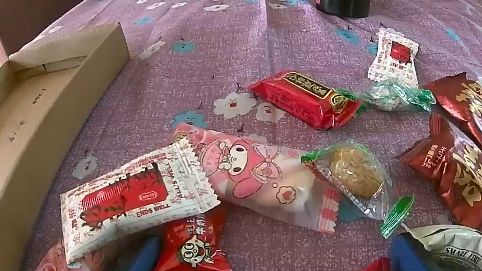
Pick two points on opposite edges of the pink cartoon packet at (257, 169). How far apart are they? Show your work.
True span ≈ 3.2 cm
Opposite edges: (247, 208), (265, 142)
Span in pixels = √((265 − 247)² + (208 − 142)²) = 68 px
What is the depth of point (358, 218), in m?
0.121
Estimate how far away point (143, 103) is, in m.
0.168
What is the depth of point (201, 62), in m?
0.193
